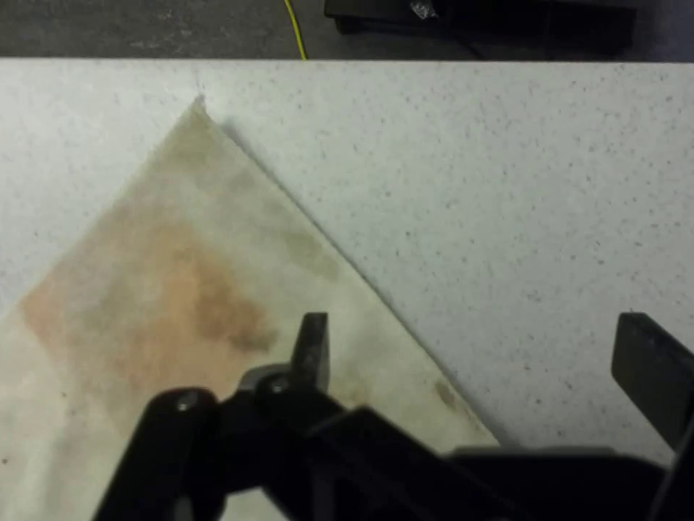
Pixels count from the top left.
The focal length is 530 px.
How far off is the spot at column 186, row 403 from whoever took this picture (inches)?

Approximately 4.2 inches

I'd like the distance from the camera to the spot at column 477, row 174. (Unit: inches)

Approximately 10.5 inches

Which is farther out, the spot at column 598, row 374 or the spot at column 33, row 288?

The spot at column 33, row 288

